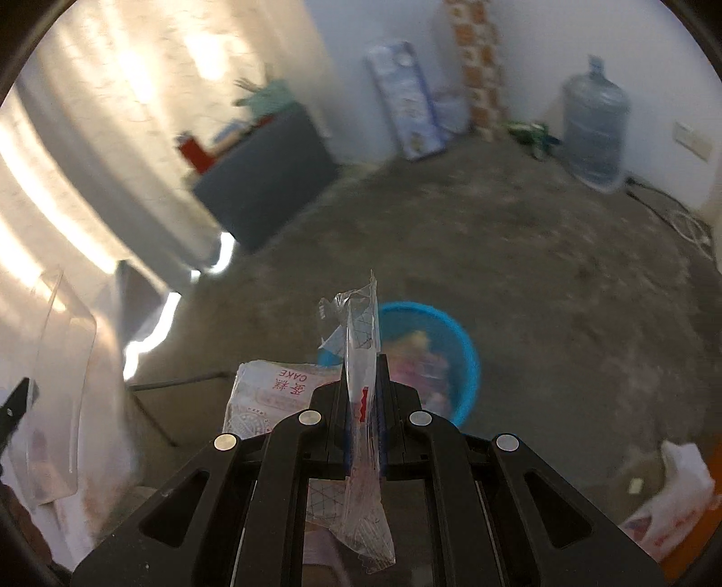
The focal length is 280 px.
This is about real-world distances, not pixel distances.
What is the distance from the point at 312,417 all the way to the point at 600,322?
0.713 m

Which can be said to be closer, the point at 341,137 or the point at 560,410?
the point at 560,410

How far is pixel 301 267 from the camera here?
921mm

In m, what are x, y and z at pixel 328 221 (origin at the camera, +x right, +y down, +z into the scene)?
(-0.151, -0.285, 1.012)

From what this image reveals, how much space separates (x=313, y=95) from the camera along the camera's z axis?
0.944 meters

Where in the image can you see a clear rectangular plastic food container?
(63,361)

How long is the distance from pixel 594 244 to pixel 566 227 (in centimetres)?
10.3

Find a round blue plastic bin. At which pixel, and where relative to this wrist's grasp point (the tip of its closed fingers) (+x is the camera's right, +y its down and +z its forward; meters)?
[465,361], offset (0.142, 0.058, 0.256)

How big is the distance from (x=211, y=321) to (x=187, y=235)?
0.389 meters

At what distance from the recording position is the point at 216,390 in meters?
0.769

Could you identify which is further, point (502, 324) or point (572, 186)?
point (572, 186)

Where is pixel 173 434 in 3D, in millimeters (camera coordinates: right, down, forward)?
(-704, 492, 729)

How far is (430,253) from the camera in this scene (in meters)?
0.772

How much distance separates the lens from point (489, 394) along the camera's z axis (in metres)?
0.523

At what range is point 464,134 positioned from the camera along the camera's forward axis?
1.055 m

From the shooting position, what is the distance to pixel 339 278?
0.836 meters

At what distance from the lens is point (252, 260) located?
1052 mm

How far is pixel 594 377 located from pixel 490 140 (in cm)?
99.4

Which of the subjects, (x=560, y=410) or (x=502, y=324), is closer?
(x=560, y=410)
